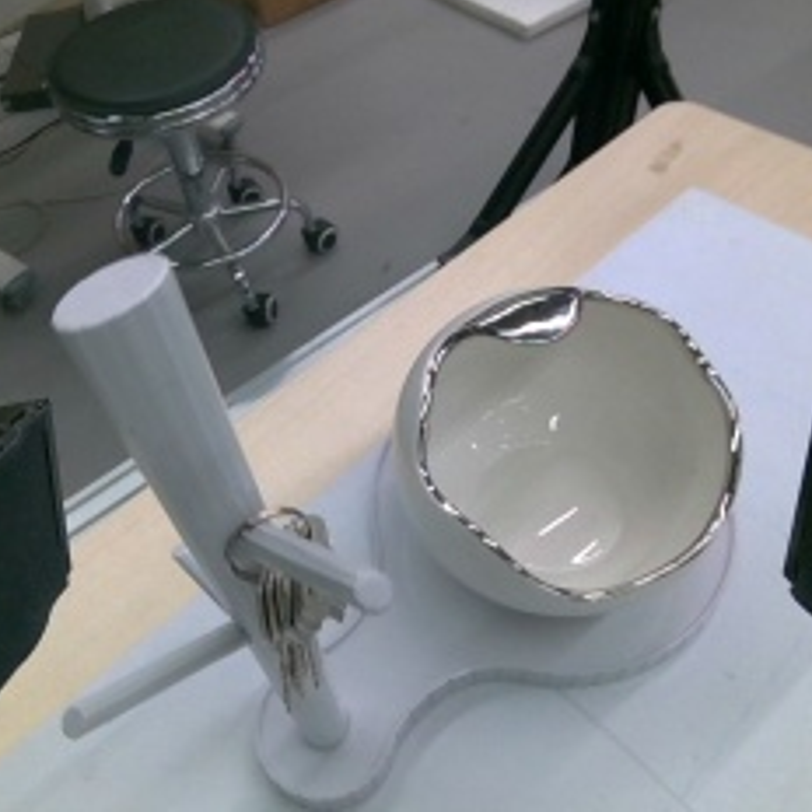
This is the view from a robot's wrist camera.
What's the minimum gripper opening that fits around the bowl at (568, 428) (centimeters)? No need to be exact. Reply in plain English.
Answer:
The width across the bowl at (568, 428) works out to 13 cm.
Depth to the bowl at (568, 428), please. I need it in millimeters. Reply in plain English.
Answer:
In this image, the depth of the bowl at (568, 428) is roughly 351 mm.
